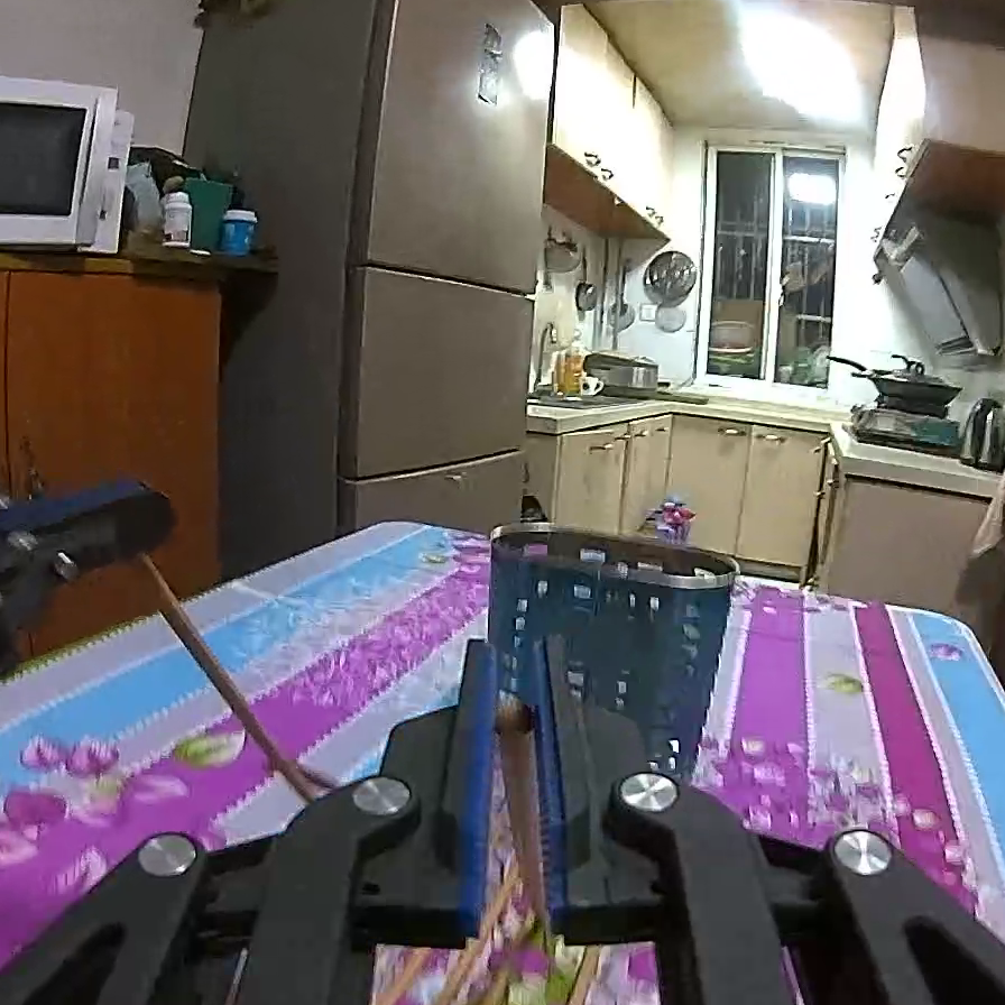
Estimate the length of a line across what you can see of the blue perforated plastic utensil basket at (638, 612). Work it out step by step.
True size ≈ 14.0 cm
Edges: (489, 621), (716, 668)
Size in the image = √((716 - 489)² + (668 - 621)²) = 232 px
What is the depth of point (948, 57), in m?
1.27
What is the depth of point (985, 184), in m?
1.53
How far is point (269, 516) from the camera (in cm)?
119.5
